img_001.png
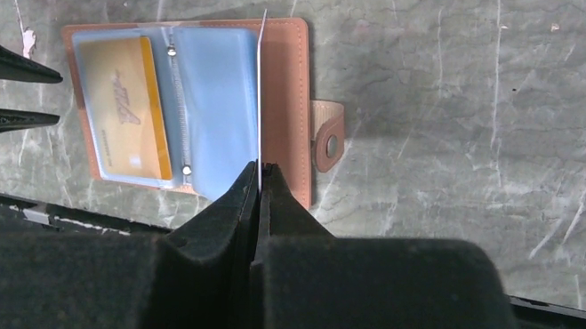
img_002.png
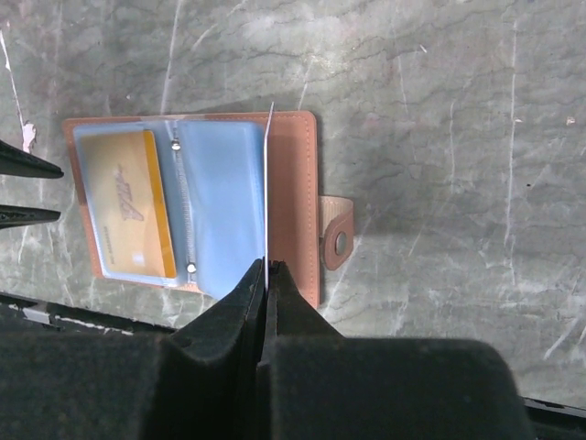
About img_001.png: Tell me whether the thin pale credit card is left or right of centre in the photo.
left

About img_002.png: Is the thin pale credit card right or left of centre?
left

